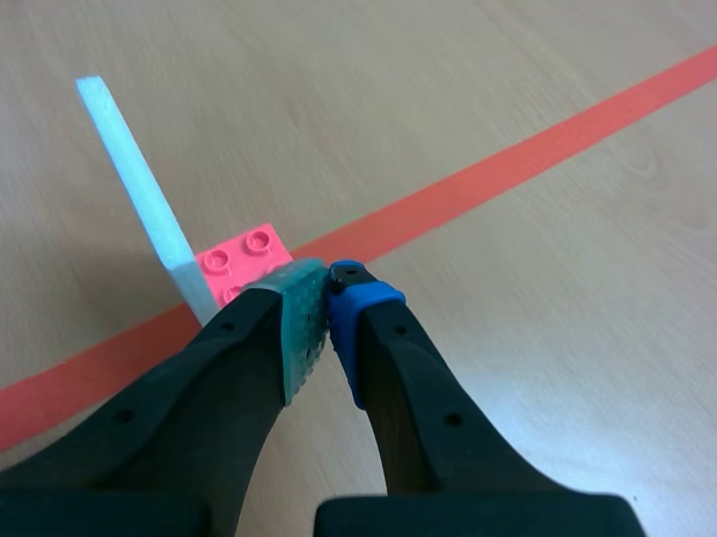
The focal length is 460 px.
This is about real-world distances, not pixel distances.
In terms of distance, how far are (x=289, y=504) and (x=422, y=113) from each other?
0.624 feet

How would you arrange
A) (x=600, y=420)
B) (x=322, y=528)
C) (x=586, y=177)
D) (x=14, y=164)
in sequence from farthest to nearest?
(x=586, y=177) → (x=14, y=164) → (x=600, y=420) → (x=322, y=528)

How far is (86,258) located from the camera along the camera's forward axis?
18.5cm

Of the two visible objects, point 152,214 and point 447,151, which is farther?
point 447,151

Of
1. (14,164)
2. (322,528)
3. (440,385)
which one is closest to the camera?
(322,528)

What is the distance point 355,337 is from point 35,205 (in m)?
0.168

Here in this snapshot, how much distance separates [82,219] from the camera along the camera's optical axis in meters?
0.193

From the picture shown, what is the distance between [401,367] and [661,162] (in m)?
0.238

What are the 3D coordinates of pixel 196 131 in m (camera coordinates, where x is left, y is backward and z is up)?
(0.078, -0.218, 0.066)

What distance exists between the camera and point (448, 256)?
0.201 meters

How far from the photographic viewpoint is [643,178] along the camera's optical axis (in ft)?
0.763

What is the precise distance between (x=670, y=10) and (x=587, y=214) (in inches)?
7.84

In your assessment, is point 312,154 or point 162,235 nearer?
point 162,235

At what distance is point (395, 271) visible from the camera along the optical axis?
0.195 meters

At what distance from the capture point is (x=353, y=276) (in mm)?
114

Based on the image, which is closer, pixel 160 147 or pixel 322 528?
pixel 322 528

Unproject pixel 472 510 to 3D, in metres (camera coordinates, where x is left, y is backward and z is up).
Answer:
(-0.012, -0.046, -0.025)

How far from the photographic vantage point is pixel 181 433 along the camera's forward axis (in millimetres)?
66

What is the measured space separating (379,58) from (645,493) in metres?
0.240

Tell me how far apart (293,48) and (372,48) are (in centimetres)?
4.4

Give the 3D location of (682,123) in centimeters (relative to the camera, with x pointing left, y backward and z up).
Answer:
(-18.8, -25.4, 8.4)

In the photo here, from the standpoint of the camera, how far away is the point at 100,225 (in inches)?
7.57

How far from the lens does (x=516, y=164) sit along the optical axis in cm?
22.8
